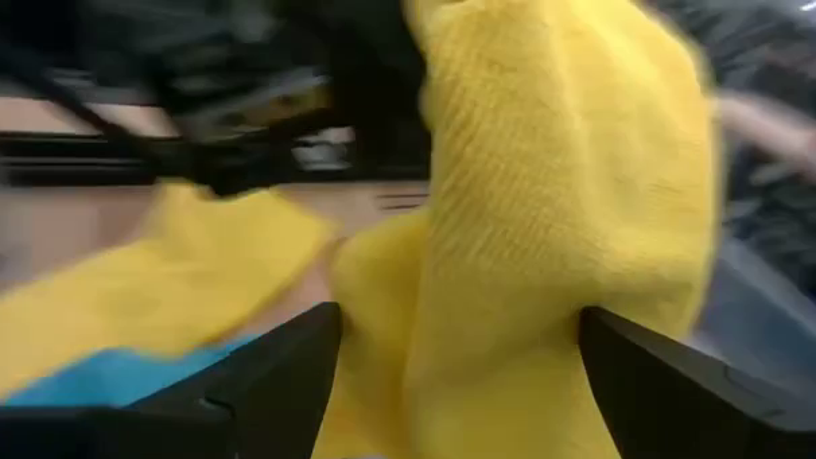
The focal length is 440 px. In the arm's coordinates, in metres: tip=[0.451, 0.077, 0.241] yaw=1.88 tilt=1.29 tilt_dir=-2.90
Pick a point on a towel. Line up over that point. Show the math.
Towel: pixel (541, 230)
Spot straight below the gripper: (465, 318)
Gap right in the picture ≈ 0.009 m
Gap up in the picture ≈ 0.000 m
Picture right, in the arm's axes = (cos(yaw), sin(yaw)) = (cos(1.88), sin(1.88)) = (-0.304, 0.953)
Picture up, in the arm's axes = (-sin(yaw), cos(yaw)) = (-0.953, -0.304)
Move = gap right × picture right + gap up × picture up = 0.009 × (-0.304, 0.953) + 0.000 × (-0.953, -0.304) = (-0.003, 0.009) m
New position = tip + move = (0.451, 0.077) + (-0.003, 0.009) = (0.448, 0.086) m
Distance to move = √((-0.003)² + 0.009²) = 0.009 m
Lined up before the move (within 0.02 m)? 0.009 < 0.02, so yes
